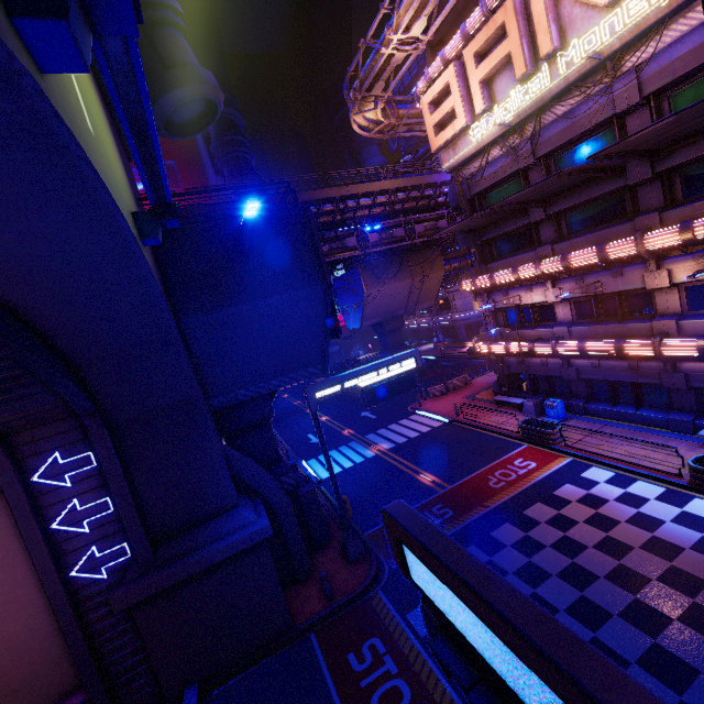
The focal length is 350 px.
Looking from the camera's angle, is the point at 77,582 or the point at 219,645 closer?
the point at 77,582

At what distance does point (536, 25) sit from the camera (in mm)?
15414

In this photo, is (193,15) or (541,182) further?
(193,15)

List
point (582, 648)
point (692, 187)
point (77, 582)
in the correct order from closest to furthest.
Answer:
point (582, 648) → point (77, 582) → point (692, 187)

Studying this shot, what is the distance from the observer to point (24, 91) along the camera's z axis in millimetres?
2518

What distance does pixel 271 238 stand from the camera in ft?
37.6

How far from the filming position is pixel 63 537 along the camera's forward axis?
959 centimetres

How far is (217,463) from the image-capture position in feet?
36.6

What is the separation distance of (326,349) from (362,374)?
1820 mm

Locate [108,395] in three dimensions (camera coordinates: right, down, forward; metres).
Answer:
(-6.69, 1.19, 9.66)

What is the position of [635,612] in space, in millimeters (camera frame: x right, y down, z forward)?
(7651, 7027, 9508)

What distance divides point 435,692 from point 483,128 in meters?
24.5

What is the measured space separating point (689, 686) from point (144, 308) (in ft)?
48.8

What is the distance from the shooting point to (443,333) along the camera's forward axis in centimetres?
5984

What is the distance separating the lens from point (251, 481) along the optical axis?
510 inches

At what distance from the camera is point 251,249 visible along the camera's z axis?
11.2 m

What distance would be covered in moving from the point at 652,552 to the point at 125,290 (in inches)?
654

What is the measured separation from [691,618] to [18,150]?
15.7 m

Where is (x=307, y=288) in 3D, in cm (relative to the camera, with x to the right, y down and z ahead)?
(-151, -214, 1193)

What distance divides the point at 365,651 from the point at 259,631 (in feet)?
11.4

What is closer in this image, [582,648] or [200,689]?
[582,648]

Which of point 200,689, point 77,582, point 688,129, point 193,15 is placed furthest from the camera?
point 193,15

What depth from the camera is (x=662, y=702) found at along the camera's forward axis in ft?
6.10
